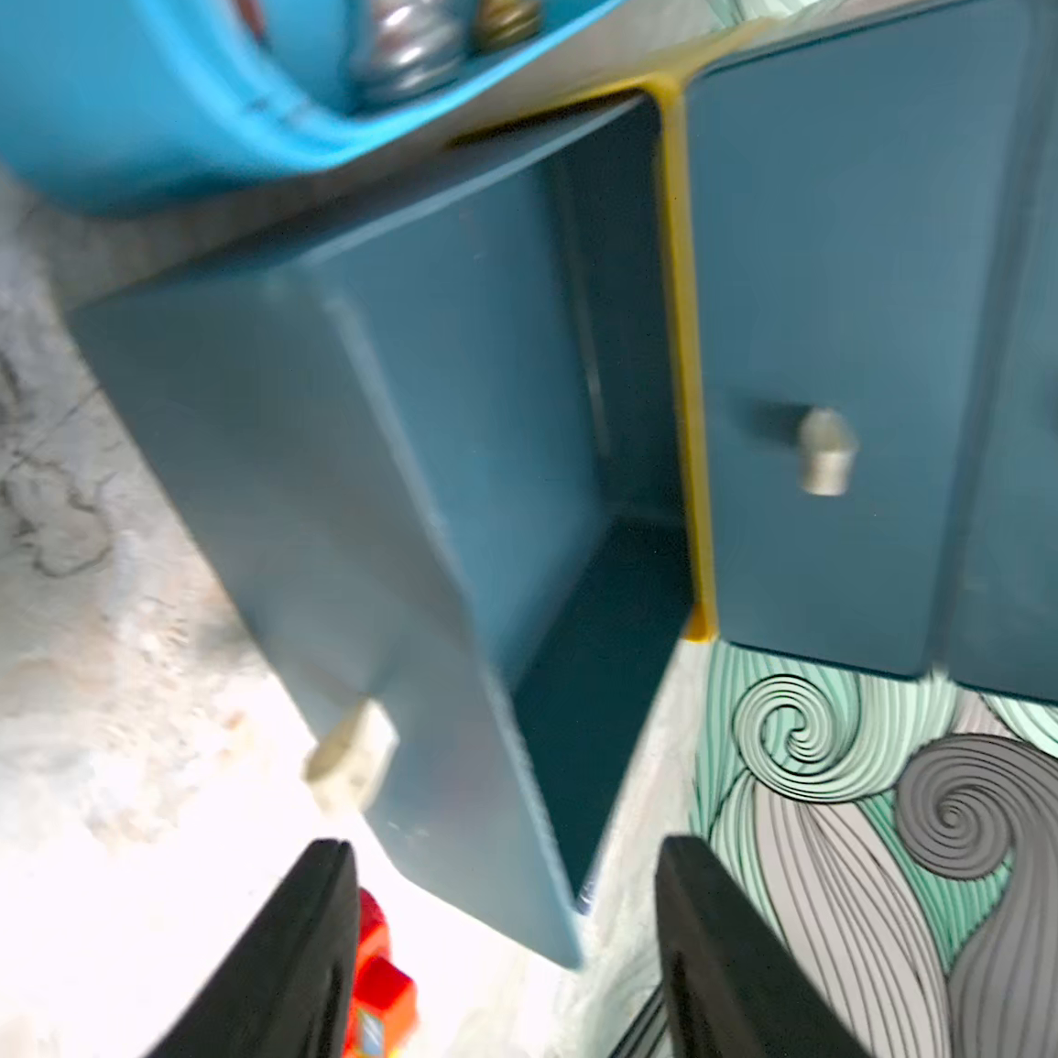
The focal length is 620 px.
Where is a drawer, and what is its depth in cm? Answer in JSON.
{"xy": [856, 132], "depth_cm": 14.0}
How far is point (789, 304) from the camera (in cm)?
16.7
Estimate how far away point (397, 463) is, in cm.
8.6
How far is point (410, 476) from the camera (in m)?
0.09
